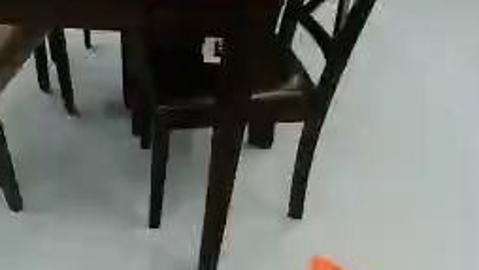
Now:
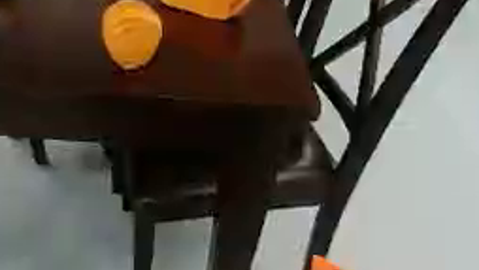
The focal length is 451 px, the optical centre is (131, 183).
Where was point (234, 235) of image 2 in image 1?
[230, 115]
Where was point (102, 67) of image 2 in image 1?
out of view
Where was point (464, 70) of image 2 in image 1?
[452, 44]
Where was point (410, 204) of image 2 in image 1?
[389, 147]
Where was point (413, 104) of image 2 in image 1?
[401, 70]
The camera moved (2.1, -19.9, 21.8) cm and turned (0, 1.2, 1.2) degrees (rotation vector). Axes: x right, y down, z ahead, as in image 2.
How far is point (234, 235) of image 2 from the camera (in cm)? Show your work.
In image 1: (230, 115)
Lens distortion: small
With the camera's turn undone = (230, 115) rotated by (0, -1.2, -1.2) degrees = (219, 113)
Shift in y = 113 - 235 = -122 px
Pixels from centre = 113 - 183 = -70 px
Depth = (focal length * move down - pixels from centre * move ahead) / shift = (451 * (-19.9) - (-70) * 21.8) / (-122) = (-8974.9 - (-1526)) / (-122) = -7448.9 / (-122) = 61.1 cm
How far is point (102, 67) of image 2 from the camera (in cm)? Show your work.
In image 1: out of view, so can't triangulate
Depth by eye ≈ 48.8 cm
